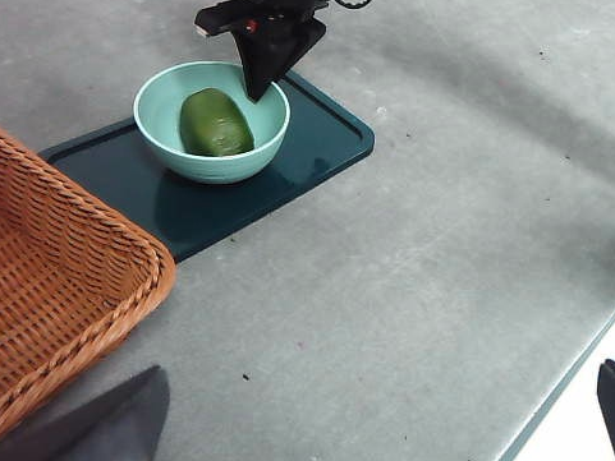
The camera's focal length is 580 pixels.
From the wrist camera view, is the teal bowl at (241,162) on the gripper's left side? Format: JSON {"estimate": true}
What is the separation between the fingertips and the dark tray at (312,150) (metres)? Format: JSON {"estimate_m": 0.443}
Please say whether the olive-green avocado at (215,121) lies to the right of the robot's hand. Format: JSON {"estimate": false}
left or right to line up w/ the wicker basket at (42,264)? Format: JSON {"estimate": "left"}
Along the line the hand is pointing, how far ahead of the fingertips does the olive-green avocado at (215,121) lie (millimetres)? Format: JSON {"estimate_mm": 385}
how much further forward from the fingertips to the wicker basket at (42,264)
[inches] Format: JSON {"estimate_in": 11.3}
